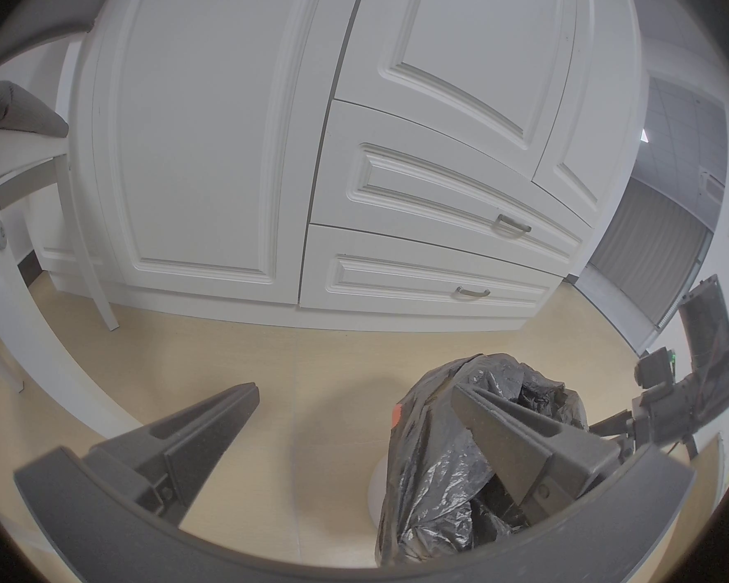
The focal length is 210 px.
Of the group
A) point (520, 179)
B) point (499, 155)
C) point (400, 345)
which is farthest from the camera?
point (400, 345)

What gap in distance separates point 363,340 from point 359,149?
402 millimetres

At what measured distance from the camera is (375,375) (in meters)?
0.45

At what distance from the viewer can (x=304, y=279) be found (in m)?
0.39

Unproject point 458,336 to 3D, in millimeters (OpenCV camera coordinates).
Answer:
(283, 136, 608)

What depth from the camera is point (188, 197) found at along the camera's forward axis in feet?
0.81

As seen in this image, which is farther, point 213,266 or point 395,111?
point 213,266

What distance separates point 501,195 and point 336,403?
1.646ft

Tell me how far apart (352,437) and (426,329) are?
345mm

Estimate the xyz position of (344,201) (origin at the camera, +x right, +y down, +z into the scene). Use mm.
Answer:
(-30, -137, 308)

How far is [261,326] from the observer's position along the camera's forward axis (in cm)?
45.5

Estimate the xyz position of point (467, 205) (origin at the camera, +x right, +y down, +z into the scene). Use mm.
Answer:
(186, -152, 345)

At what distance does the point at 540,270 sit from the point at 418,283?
399 mm

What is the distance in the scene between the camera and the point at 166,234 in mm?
271

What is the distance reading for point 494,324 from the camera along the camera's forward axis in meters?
0.64

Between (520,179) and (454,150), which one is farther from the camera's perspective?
(520,179)

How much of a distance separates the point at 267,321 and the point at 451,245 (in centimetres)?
42.2

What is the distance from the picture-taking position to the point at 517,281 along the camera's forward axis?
0.52 meters

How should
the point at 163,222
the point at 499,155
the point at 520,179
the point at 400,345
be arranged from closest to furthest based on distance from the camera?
the point at 163,222 < the point at 499,155 < the point at 520,179 < the point at 400,345

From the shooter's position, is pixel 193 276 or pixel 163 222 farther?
pixel 193 276

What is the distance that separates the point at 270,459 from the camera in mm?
264

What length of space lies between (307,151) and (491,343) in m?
0.71

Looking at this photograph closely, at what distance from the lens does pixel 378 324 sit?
52.3cm
